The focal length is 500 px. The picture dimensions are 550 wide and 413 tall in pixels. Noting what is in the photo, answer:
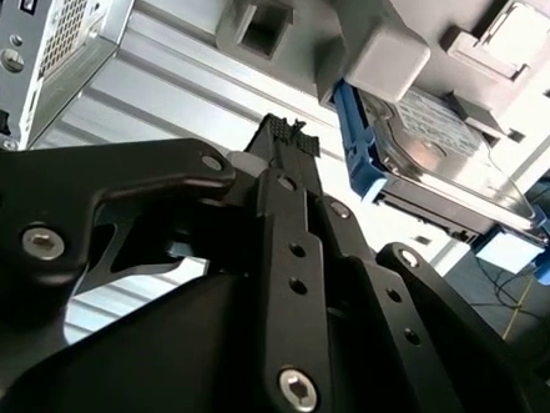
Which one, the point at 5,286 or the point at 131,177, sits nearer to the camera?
the point at 5,286

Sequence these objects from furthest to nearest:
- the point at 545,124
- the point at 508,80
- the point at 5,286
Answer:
the point at 545,124, the point at 508,80, the point at 5,286

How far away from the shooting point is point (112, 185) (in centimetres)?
8.9

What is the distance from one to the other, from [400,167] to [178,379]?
186 millimetres

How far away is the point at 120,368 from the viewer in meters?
0.06

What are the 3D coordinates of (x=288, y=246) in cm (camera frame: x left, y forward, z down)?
(-0.3, 9.5, 0.8)

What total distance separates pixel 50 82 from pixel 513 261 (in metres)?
0.26

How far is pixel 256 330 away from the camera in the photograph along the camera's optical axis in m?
0.07

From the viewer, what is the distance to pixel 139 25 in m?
0.34

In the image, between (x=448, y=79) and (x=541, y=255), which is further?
(x=448, y=79)

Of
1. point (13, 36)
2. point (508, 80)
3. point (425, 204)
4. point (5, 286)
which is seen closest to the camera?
point (5, 286)

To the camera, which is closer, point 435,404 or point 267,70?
point 435,404

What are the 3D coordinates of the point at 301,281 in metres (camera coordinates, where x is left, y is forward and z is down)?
(-0.004, 0.087, 0.013)

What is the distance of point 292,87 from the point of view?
367 mm

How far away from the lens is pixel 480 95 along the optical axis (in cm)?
36.0

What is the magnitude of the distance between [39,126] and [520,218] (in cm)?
24.1

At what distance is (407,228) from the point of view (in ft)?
1.46

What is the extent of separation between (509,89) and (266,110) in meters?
0.18

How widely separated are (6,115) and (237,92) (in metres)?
0.20

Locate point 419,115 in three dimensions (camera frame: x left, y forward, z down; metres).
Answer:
(-0.087, 0.298, -0.055)

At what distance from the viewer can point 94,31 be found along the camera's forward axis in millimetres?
308

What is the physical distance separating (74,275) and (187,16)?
0.30m

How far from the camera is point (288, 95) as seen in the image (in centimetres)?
37.1
